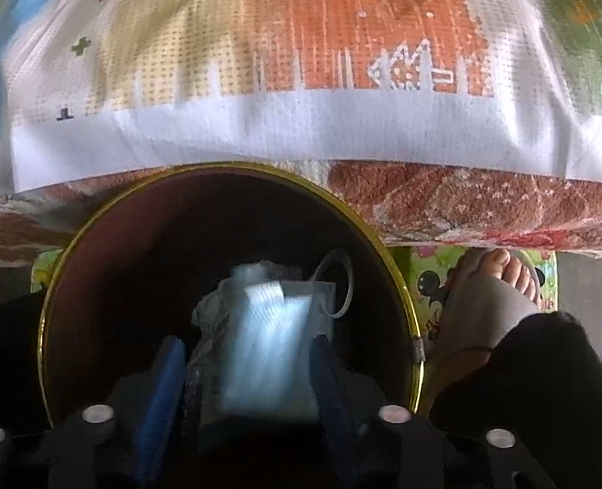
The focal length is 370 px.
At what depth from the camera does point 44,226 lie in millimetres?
293

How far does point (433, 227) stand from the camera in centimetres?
25.5

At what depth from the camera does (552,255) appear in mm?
421

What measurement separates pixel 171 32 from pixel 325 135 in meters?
0.10

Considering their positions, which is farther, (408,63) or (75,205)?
(75,205)

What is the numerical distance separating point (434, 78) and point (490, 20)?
0.197 ft

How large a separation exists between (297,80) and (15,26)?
278 mm

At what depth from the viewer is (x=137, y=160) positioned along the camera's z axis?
197 mm

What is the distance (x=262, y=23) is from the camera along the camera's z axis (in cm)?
16.9

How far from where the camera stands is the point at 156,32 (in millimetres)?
175

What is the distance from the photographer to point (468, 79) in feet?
0.54

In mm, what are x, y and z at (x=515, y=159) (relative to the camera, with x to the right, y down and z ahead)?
(120, -47, 178)

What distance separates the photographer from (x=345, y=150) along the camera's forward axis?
19.3cm

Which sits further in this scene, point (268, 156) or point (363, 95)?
point (268, 156)

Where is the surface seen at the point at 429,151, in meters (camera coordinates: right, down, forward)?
(0.070, -0.049, 0.186)

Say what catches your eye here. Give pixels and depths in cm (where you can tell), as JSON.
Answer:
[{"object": "bin", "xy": [400, 284], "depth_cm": 18.6}, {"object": "striped bedspread", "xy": [279, 31], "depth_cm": 16.8}, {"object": "face mask", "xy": [263, 349]}]

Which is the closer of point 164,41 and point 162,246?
point 164,41

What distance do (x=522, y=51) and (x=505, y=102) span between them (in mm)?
37
